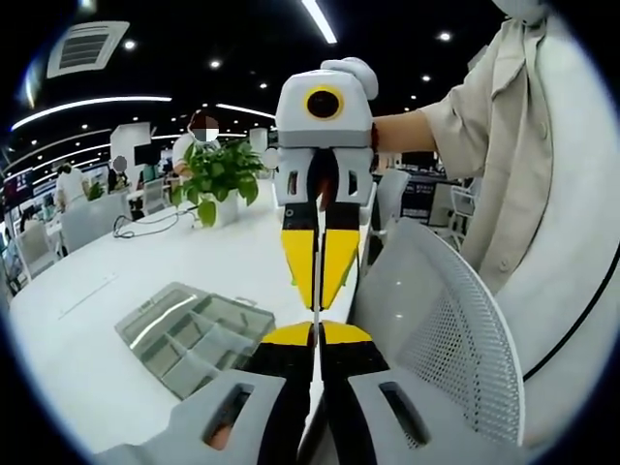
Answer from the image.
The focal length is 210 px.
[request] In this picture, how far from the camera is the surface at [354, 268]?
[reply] Around 427 mm.
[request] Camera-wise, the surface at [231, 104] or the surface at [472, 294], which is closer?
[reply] The closer one is the surface at [472, 294].
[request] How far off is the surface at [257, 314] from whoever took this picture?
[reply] 245 mm from the camera.
